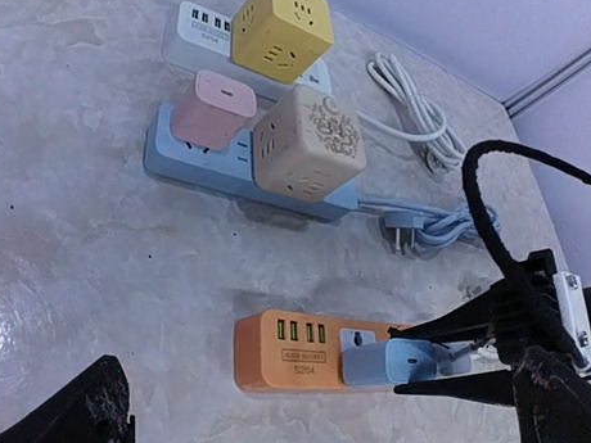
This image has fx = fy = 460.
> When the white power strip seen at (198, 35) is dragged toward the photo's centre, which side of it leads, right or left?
right
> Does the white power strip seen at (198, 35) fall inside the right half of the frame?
no
